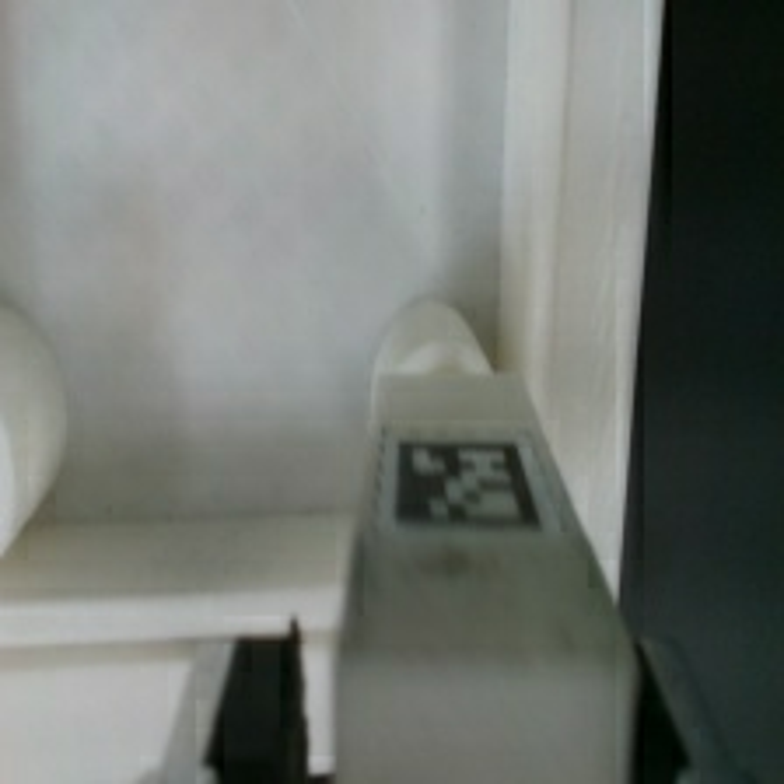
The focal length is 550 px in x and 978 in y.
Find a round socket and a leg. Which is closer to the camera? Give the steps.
Round socket: pixel (439, 341), depth ≈ 13.2 cm
Leg: pixel (463, 526), depth ≈ 8.1 cm
Comparison: 8.1 < 13.2
Answer: leg
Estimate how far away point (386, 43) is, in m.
0.143
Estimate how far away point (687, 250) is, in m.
0.160
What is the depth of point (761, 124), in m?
0.155
